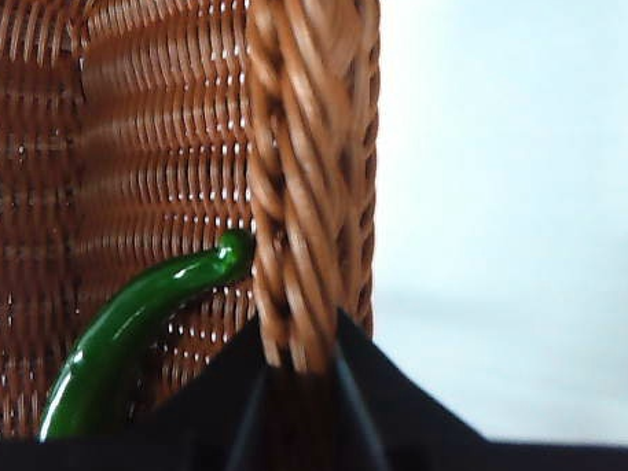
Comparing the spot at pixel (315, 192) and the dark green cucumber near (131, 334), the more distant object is the dark green cucumber near (131, 334).
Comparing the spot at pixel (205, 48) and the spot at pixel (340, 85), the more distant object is the spot at pixel (205, 48).
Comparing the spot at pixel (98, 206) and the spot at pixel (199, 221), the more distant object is the spot at pixel (98, 206).
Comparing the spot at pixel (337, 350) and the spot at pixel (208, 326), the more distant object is the spot at pixel (208, 326).
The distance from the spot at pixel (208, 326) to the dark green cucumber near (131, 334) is 1.0 in.
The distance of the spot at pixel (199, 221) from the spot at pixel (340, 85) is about 4.2 in.
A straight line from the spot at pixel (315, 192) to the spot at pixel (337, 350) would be 1.1 in long.
